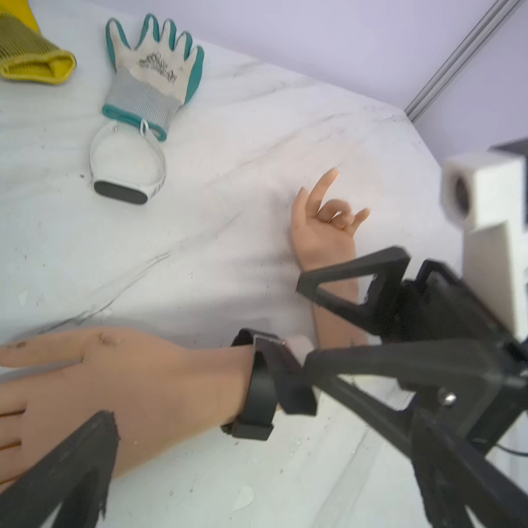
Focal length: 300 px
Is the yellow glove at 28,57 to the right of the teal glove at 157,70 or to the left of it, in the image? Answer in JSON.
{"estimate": "left"}
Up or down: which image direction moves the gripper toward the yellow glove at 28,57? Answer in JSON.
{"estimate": "up"}
